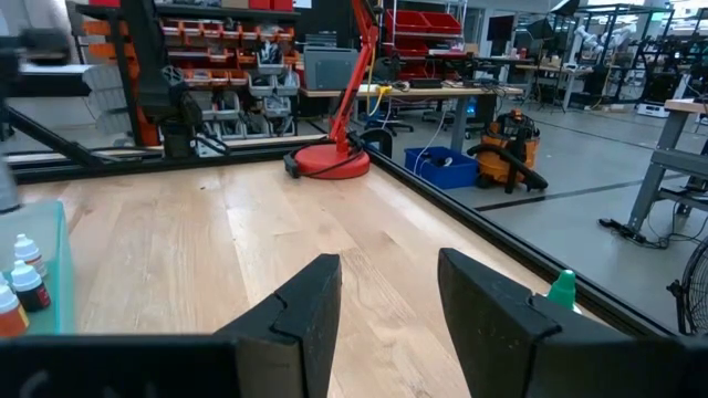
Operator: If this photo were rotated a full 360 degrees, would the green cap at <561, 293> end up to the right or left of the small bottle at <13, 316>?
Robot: right
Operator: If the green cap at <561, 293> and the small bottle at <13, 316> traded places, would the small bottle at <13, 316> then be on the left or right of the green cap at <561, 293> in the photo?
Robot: right
